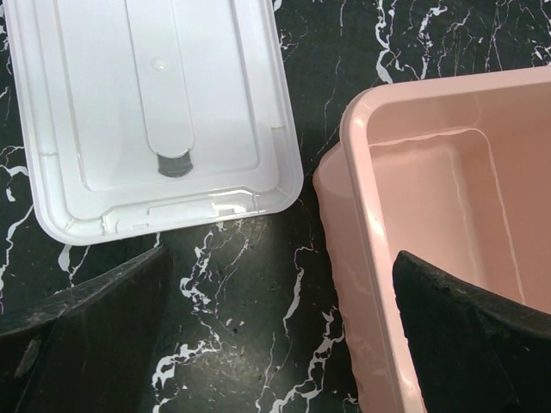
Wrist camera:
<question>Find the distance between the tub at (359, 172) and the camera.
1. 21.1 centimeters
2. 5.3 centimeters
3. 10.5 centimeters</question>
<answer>1</answer>
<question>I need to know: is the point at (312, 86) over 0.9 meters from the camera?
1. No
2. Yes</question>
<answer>1</answer>
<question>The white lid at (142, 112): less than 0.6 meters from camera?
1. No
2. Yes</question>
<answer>2</answer>
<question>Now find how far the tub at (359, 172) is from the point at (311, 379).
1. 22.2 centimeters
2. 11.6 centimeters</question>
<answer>1</answer>
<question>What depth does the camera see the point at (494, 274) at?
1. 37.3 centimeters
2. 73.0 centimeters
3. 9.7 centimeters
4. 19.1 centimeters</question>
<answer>1</answer>
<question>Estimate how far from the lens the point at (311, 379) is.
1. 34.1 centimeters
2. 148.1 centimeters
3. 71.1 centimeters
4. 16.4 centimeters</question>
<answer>1</answer>
